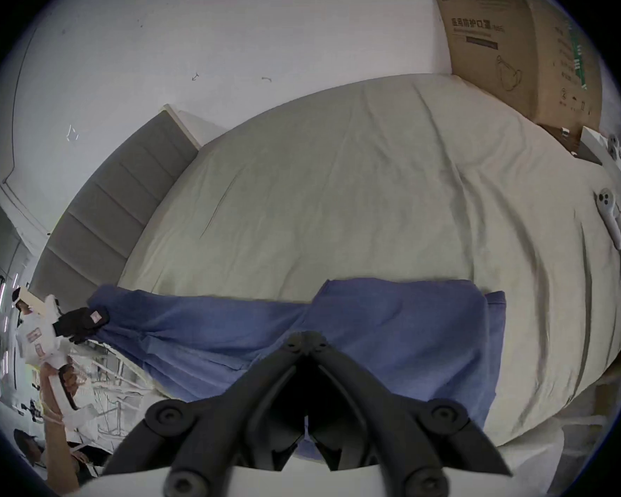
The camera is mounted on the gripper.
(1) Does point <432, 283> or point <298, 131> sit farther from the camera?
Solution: point <298, 131>
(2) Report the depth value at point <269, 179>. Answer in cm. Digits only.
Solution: 41.0
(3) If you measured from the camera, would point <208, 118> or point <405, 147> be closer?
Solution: point <405, 147>
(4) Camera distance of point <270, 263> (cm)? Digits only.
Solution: 27.8
